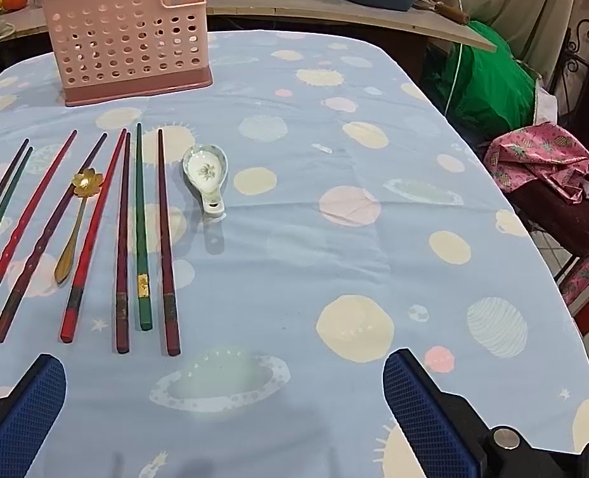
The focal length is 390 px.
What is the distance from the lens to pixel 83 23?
338 millimetres

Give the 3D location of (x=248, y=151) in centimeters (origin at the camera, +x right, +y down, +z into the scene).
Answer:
(-4.0, -7.9, 34.7)

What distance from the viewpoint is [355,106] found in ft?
1.411

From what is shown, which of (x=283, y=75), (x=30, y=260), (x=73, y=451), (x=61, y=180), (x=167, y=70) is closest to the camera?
(x=73, y=451)

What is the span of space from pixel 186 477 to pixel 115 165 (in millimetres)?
269

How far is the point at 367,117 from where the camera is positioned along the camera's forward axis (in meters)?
0.415

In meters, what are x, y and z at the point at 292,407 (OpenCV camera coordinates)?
(0.001, 0.089, 0.195)

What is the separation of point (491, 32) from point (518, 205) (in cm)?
55.2

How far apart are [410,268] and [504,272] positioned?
0.277 feet

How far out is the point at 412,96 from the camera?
18.87 inches

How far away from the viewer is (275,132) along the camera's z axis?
372mm

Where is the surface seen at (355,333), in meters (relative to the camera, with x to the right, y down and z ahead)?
(0.038, 0.056, 0.231)

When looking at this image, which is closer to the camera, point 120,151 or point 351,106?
point 120,151

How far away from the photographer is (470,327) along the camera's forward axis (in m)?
0.241

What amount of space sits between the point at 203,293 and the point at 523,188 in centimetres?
95.3

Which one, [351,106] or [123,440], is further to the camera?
[351,106]

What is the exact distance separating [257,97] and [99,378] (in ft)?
1.119

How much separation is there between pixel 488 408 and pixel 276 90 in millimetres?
389

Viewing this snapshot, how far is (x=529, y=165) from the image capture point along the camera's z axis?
0.887m

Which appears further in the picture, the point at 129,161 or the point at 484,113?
the point at 484,113

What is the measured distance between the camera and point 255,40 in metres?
0.582

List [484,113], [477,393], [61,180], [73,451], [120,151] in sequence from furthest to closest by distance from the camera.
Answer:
[484,113] > [120,151] > [61,180] > [477,393] > [73,451]

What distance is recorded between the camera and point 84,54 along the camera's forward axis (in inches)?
14.40
